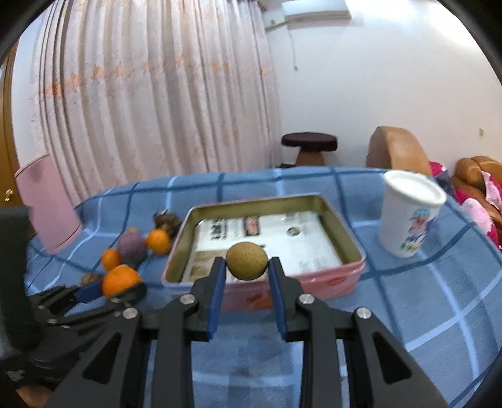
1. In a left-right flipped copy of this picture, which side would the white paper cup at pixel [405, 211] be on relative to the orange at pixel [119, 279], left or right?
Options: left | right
left
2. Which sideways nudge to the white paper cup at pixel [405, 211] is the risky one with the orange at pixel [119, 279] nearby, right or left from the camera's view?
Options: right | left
left
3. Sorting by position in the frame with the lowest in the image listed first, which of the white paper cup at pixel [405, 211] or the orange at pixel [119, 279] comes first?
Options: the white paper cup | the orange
the orange
